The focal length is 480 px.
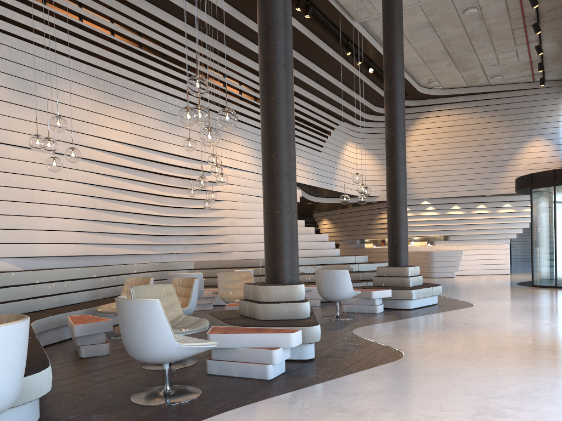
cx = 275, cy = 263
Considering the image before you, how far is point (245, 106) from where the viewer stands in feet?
35.4

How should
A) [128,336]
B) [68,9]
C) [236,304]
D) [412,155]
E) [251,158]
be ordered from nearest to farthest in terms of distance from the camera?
[128,336] → [236,304] → [68,9] → [251,158] → [412,155]

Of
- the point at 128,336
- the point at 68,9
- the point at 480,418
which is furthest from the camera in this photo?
the point at 68,9

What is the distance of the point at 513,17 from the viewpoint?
1085cm

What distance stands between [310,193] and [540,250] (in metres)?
6.85

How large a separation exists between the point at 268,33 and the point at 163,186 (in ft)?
14.6

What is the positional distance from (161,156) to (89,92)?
168 centimetres

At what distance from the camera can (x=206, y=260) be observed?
10185 millimetres

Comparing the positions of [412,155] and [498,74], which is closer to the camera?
[498,74]

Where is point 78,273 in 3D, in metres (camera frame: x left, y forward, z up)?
(2.89, 7.12, -0.15)

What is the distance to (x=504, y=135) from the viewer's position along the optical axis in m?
15.6

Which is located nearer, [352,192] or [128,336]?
[128,336]

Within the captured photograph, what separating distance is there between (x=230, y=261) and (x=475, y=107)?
10.5 metres

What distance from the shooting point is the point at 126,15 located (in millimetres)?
8013

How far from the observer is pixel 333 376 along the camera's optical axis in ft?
13.3

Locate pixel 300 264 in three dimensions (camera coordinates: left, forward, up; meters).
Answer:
(-0.55, 10.61, -0.04)

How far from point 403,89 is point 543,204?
512 cm

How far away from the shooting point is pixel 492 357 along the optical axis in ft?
14.9

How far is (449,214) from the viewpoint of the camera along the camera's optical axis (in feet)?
55.9

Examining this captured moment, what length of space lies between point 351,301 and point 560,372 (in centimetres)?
431

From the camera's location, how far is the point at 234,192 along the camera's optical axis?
34.1 feet

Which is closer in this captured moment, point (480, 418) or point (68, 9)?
point (480, 418)

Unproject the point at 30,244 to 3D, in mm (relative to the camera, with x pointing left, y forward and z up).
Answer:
(3230, 6381, 245)
